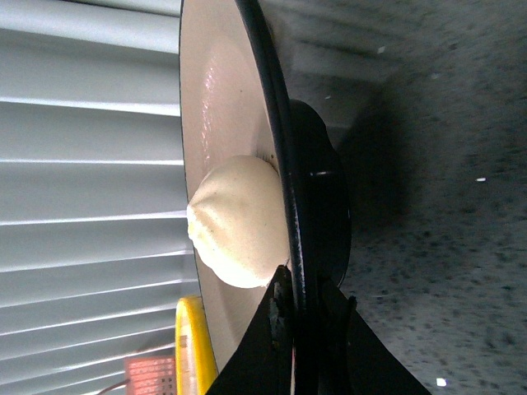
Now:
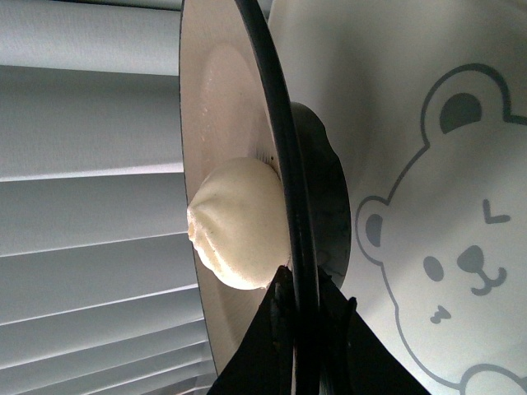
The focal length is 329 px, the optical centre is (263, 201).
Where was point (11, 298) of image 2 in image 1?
[41, 202]
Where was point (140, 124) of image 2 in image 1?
[137, 78]
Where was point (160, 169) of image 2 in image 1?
[147, 107]
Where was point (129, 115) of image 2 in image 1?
[132, 73]
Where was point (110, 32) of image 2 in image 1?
[126, 22]
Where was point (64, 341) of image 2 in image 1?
[71, 252]
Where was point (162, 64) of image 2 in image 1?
[151, 42]
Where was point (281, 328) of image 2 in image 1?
on the gripper
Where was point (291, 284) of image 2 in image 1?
on the gripper
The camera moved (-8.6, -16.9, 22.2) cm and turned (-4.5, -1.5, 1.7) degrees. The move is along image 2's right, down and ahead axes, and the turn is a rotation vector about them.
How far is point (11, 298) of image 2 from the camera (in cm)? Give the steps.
In image 1: (41, 202)
Lens distortion: small
With the camera's turn undone = (41, 202) rotated by (4.5, 1.5, -1.7) degrees = (53, 183)
Shift in y = 183 − 298 = -115 px
Pixels from centre = 183 − 201 = -18 px
Depth = (focal length × move down − pixels from centre × move ahead) / shift = (329 × (-16.9) − (-18) × 22.2) / (-115) = (-5560.1 − (-399.6)) / (-115) = -5160.5 / (-115) = 44.9 cm
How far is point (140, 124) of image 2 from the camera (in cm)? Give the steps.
In image 1: (137, 78)
Lens distortion: small
With the camera's turn undone = (137, 78) rotated by (4.5, 1.5, -1.7) degrees = (139, 53)
Shift in y = 53 − 124 = -71 px
Pixels from centre = 53 − 201 = -148 px
Depth = (focal length × move down − pixels from centre × move ahead) / shift = (329 × (-16.9) − (-148) × 22.2) / (-71) = (-5560.1 − (-3285.6)) / (-71) = -2274.5 / (-71) = 32.0 cm
